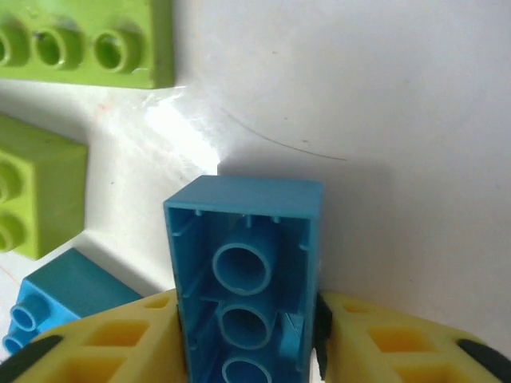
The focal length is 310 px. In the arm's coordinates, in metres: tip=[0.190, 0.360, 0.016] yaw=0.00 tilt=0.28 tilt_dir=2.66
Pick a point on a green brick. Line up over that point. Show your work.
Green brick: at (43, 165)
Going straight down, the gripper lands at: (258, 303)
Error right in the image ~ -0.056 m
Error up in the image ~ 0.042 m
Image right, in the arm's axes = (cos(yaw), sin(yaw)) = (cos(0.00), sin(0.00)) = (1.000, 0.000)
Image up, in the arm's axes = (-sin(yaw), cos(yaw)) = (0.000, 1.000)
Move = error right * image right + error up * image up = -0.056 * (1.000, 0.000) + 0.042 * (0.000, 1.000) = (-0.056, 0.042) m
Goal = tip + move = (0.190, 0.360) + (-0.056, 0.042) = (0.134, 0.402) m
Distance to move = sqrt((-0.056)**2 + 0.042**2) = 0.070 m
Lined up before moving (within 0.02 m)? 0.070 >= 0.02, so no
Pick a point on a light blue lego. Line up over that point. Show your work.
Light blue lego: at (243, 233)
Going straight down, the gripper lands at: (258, 303)
Error right in the image ~ 0.001 m
Error up in the image ~ 0.031 m
Image right, in the arm's axes = (cos(yaw), sin(yaw)) = (cos(0.00), sin(0.00)) = (1.000, 0.000)
Image up, in the arm's axes = (-sin(yaw), cos(yaw)) = (0.000, 1.000)
Move = error right * image right + error up * image up = 0.001 * (1.000, 0.000) + 0.031 * (0.000, 1.000) = (0.001, 0.031) m
Goal = tip + move = (0.190, 0.360) + (0.001, 0.031) = (0.191, 0.391) m
Distance to move = sqrt(0.001**2 + 0.031**2) = 0.031 m
Lined up before moving (within 0.02 m)? 0.031 >= 0.02, so no
